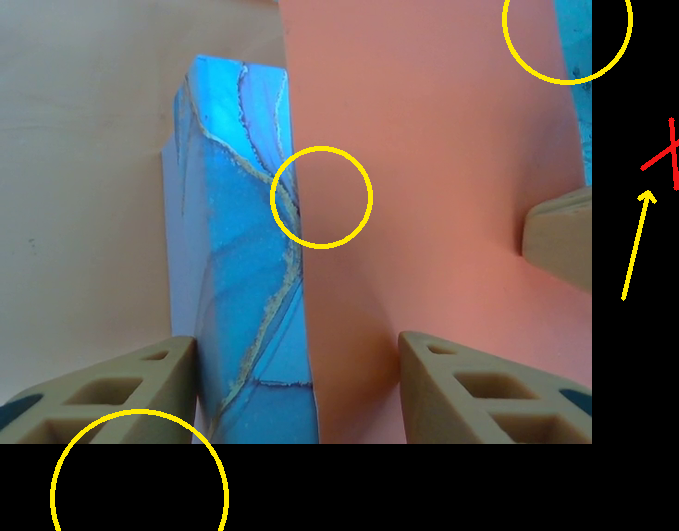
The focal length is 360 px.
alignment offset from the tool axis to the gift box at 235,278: Left by 1 cm / up by 3 cm
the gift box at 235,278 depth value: 7 cm
